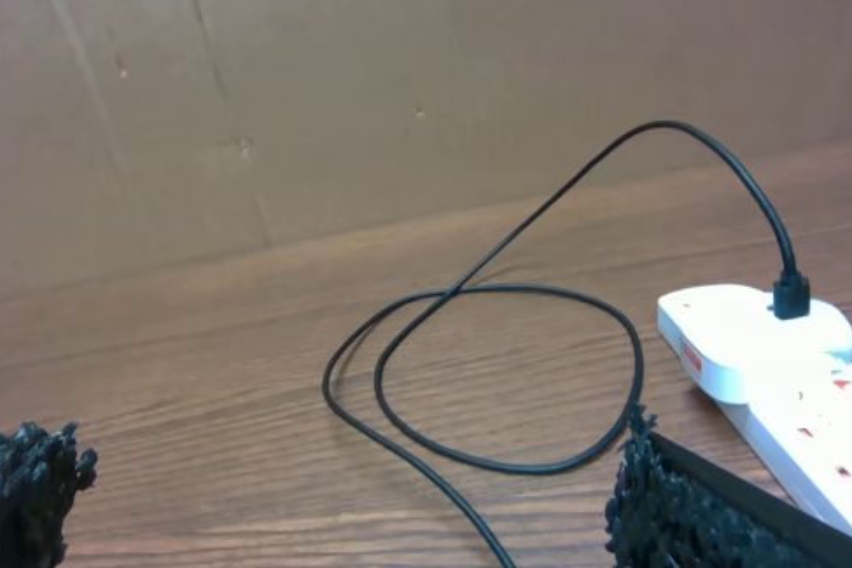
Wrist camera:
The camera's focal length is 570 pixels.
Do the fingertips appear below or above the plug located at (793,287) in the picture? Below.
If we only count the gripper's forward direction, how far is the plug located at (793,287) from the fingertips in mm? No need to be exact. 170 millimeters.
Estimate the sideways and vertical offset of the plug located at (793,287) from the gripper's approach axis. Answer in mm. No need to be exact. Right 213 millimeters, down 58 millimeters.
